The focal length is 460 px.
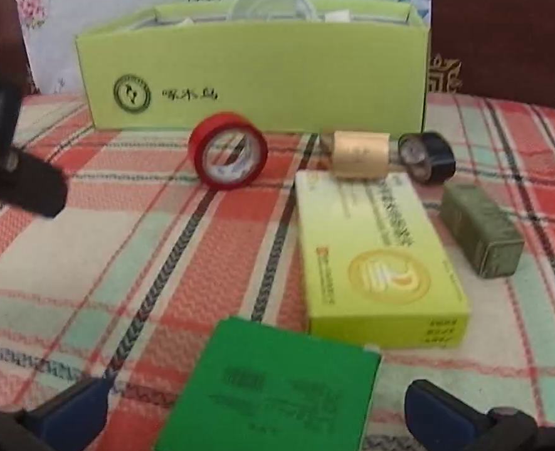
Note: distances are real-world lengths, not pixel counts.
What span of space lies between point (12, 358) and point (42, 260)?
75 mm

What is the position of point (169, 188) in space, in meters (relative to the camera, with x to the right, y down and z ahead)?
(-0.069, -0.024, 0.296)

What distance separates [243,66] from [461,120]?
194mm

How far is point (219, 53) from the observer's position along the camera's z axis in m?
0.331

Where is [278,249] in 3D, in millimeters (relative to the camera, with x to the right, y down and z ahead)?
(0, 12, 240)

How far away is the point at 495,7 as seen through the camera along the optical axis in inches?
15.96

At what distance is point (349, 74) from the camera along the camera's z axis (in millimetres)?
321

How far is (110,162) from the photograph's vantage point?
0.334m

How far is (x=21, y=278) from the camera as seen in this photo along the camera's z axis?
22.6 centimetres

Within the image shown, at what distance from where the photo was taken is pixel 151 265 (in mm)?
231

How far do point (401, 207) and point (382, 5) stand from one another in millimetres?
288

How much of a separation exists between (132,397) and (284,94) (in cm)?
24.9

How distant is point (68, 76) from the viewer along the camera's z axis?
535 mm

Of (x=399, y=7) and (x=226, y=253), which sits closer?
(x=226, y=253)

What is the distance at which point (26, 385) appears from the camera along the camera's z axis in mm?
164

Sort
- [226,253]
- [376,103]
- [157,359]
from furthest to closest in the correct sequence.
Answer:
[376,103] → [226,253] → [157,359]

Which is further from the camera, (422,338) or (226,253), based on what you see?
(226,253)

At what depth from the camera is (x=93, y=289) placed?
0.216m

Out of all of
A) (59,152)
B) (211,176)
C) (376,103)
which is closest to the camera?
(211,176)

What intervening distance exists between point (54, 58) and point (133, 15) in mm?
162

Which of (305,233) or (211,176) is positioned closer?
(305,233)

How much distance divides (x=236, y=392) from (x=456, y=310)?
9.3cm

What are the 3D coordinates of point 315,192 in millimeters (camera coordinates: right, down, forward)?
(20, -18, 249)
